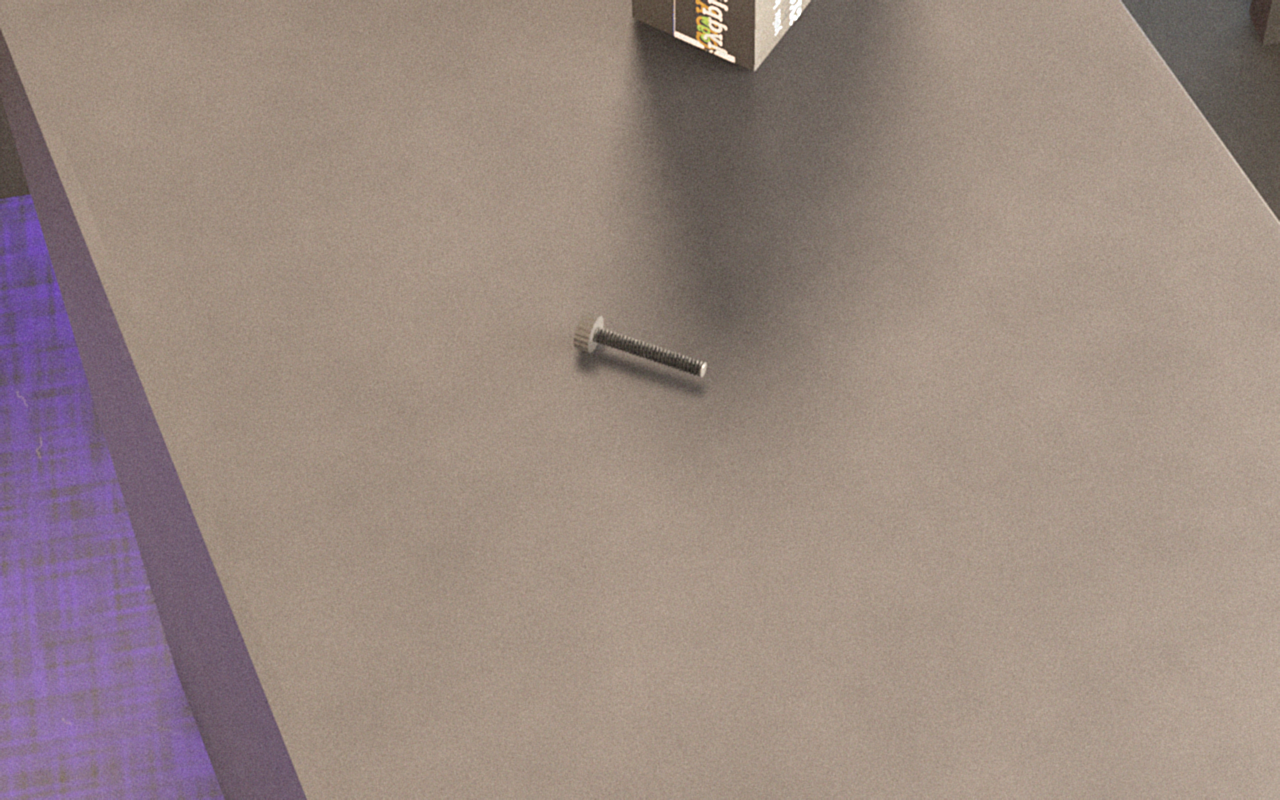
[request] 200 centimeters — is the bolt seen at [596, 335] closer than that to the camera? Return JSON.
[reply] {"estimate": true}
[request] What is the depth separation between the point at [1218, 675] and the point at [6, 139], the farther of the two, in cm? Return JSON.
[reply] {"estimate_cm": 69.6}
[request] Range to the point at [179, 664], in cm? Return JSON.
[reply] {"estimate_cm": 115.3}
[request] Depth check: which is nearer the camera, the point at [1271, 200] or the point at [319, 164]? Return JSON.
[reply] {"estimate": "point at [319, 164]"}
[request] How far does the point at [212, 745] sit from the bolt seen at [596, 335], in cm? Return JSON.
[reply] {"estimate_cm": 45.7}
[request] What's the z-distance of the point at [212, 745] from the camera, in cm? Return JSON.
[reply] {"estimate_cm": 110.7}
